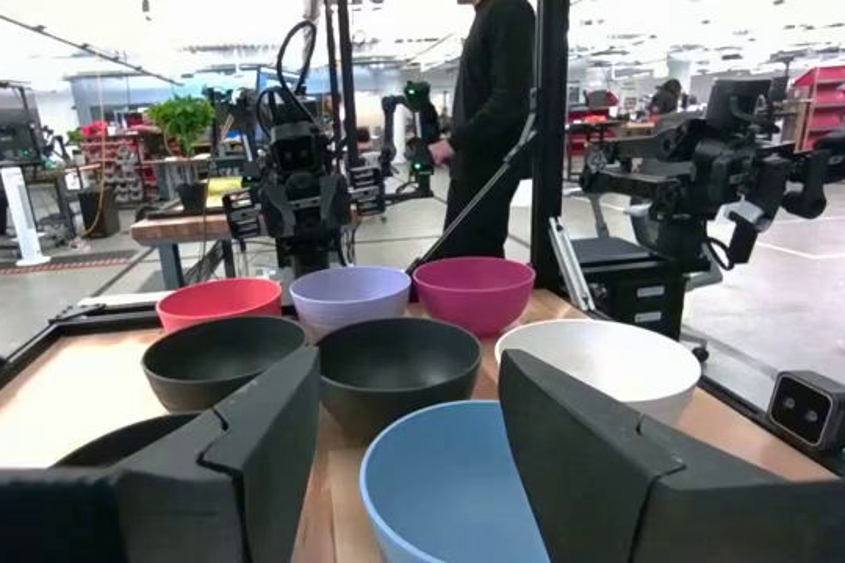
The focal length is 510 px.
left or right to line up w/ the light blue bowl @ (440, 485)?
Right.

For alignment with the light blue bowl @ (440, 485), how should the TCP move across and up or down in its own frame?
Shift 0.034 m right and 0.180 m down.

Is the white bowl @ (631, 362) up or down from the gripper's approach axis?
Move down.

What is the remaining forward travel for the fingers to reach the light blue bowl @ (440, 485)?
0.170 m along the approach axis.

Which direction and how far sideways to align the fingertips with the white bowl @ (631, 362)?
0.216 m right, approximately.

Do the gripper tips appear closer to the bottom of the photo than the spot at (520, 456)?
No.

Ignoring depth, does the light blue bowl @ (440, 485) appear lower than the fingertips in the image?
Yes.

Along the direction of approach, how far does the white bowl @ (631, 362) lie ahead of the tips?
0.298 m or so.

